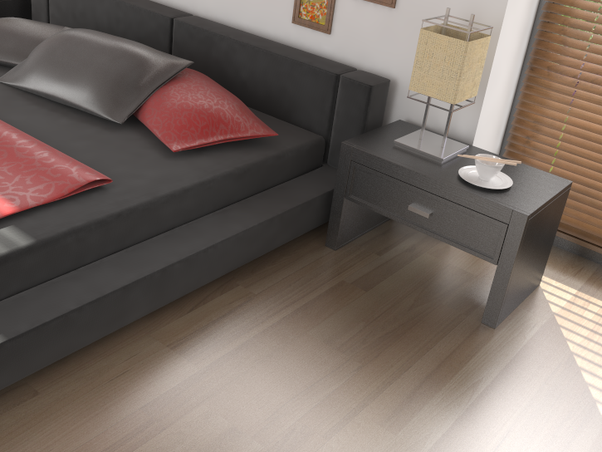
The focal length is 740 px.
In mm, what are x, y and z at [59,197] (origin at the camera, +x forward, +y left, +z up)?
(2152, 706, 84)

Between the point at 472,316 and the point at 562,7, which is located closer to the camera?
the point at 472,316

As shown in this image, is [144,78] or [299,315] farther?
[144,78]

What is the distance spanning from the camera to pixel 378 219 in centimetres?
295

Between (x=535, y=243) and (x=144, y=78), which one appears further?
(x=144, y=78)

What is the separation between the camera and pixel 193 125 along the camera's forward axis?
262 cm

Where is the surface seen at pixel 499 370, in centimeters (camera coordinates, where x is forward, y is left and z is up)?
(224, -60, -44)

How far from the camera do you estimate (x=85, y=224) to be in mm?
2087

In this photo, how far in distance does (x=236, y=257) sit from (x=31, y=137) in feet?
2.64

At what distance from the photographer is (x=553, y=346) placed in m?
2.39

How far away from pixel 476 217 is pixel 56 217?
1.28m

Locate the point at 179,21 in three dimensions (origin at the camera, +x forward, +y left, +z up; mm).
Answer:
(3244, 538, 909)

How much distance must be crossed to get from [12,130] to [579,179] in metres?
2.09

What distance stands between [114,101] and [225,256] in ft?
2.65

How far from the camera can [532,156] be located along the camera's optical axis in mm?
2914

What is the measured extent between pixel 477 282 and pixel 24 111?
70.7 inches

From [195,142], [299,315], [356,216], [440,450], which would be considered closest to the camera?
[440,450]

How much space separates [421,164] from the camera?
8.17 feet

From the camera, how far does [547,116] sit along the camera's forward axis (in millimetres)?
2825

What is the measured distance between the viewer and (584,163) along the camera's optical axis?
9.20ft

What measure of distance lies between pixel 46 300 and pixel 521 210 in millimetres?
1407

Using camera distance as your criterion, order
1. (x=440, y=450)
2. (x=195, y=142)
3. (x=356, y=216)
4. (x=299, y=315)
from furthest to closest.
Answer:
(x=356, y=216) > (x=195, y=142) > (x=299, y=315) > (x=440, y=450)

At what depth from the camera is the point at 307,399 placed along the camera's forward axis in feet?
6.63
